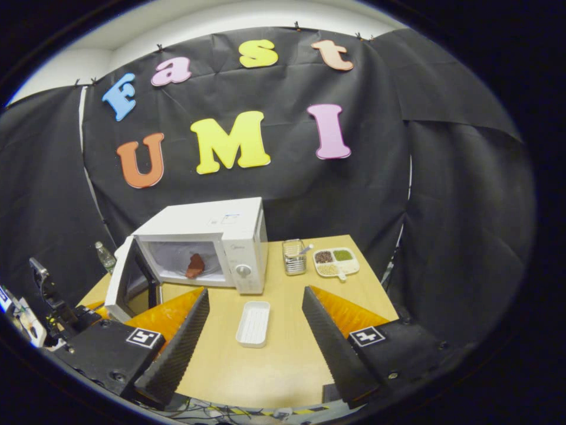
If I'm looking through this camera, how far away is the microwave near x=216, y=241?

Close to 47.8 centimetres.

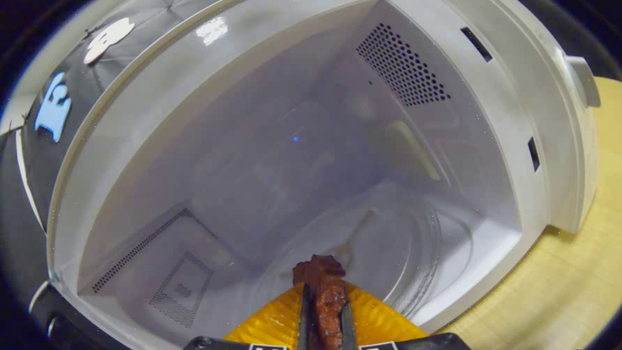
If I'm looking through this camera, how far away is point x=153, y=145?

Close to 12.8 centimetres.

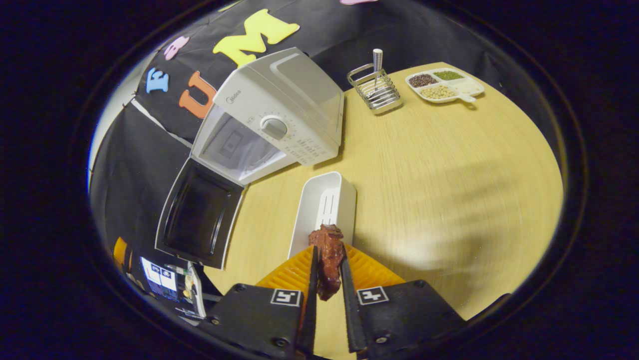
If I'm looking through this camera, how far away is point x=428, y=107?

Close to 22.3 centimetres.

